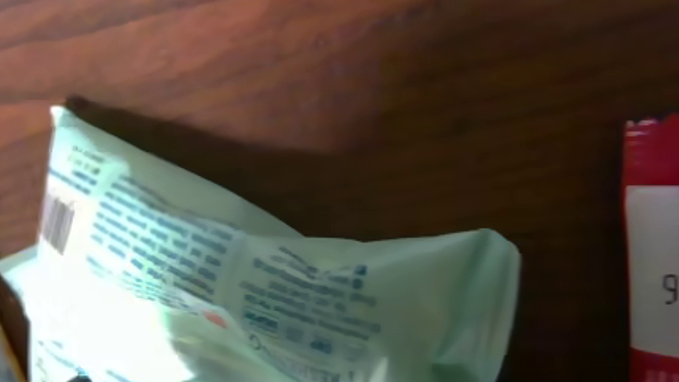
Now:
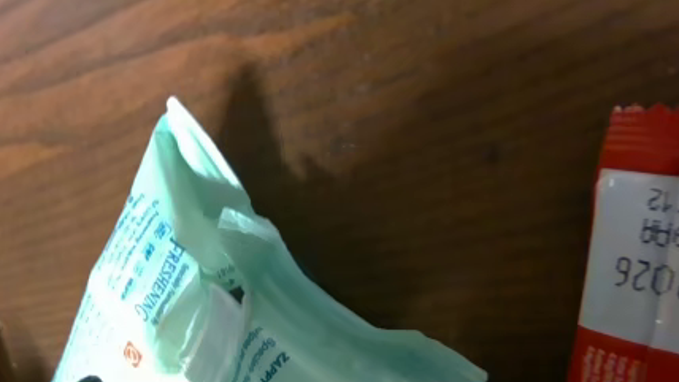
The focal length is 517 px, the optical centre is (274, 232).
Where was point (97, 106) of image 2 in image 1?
[143, 61]
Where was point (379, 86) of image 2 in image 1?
[521, 55]
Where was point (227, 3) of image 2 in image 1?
out of view
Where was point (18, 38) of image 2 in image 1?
out of view
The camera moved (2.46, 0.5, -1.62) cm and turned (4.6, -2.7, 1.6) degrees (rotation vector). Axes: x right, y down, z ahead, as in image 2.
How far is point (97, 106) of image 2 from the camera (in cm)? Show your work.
In image 1: (143, 61)
Lens distortion: small
Without the rotation = (143, 61) rotated by (-4.6, 2.7, -1.6) degrees = (167, 111)
Disparity in x = 167 - 97 = 70 px
Pixels from centre = 167 - 274 = -107 px
Depth = (focal length * move right - pixels from centre * move ahead) / disparity = (517 * 2.46 - (-107) * (-1.62)) / 70 = (1271.82 - 173.34) / 70 = 1098.48 / 70 = 15.7 cm
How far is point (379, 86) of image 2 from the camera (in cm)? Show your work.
In image 1: (521, 55)
Lens distortion: small
Without the rotation = (521, 55) rotated by (-4.6, 2.7, -1.6) degrees = (541, 90)
Disparity in x = 541 - 379 = 162 px
Pixels from centre = 541 - 274 = 267 px
Depth = (focal length * move right - pixels from centre * move ahead) / disparity = (517 * 2.46 - 267 * (-1.62)) / 162 = (1271.82 - (-432.54)) / 162 = 1704.36 / 162 = 10.5 cm
